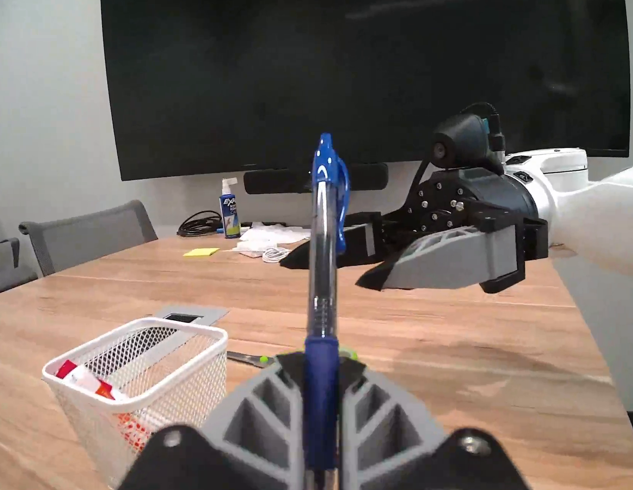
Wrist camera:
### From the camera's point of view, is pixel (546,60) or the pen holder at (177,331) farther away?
Pixel (546,60)

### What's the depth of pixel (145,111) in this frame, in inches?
51.5 inches

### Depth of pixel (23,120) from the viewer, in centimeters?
171.7 centimeters

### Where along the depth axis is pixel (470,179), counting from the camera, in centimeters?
24.8 centimeters

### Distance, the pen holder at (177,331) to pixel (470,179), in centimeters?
24.3 centimeters

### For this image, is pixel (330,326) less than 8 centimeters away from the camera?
No

